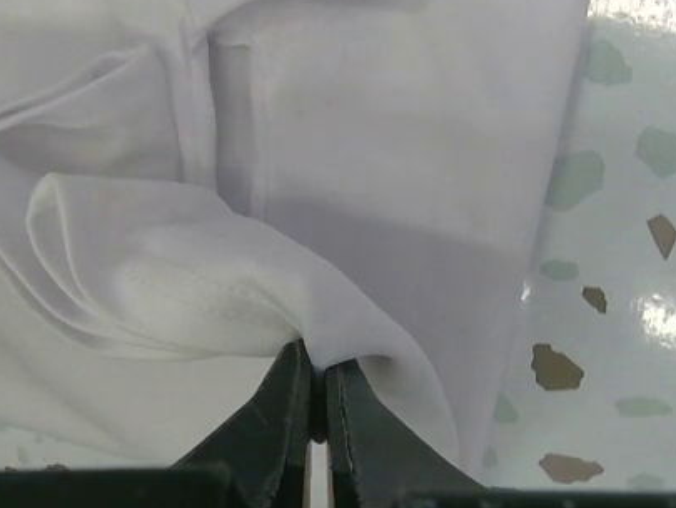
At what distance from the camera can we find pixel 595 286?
0.697 feet

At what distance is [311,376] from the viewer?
0.122 metres

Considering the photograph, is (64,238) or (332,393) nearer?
(332,393)

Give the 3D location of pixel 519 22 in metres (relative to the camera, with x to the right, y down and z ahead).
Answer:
(0.054, -0.069, 0.200)

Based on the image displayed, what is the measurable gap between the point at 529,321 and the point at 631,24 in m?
0.096

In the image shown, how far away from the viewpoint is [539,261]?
216mm

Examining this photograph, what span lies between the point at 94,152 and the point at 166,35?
49 mm

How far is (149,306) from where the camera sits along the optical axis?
0.147 metres

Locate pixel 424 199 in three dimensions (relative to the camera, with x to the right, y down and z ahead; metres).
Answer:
(0.029, -0.018, 0.223)

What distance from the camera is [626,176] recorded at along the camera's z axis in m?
0.201

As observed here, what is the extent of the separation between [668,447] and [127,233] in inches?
7.33

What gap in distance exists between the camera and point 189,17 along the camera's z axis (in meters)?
0.214

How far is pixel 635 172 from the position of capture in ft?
0.657

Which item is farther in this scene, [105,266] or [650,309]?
[650,309]

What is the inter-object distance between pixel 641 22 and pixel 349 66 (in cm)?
8.8

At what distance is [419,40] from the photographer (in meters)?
0.210

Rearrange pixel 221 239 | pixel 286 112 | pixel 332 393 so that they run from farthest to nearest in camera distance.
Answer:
pixel 286 112 > pixel 221 239 > pixel 332 393

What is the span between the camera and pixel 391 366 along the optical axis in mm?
146

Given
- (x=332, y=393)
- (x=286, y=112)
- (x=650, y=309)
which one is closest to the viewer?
(x=332, y=393)

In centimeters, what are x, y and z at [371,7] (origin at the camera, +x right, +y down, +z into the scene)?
(1.1, -7.8, 21.2)

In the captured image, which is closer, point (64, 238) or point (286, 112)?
point (64, 238)

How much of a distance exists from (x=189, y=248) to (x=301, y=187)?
9.3 cm

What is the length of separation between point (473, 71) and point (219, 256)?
109 millimetres
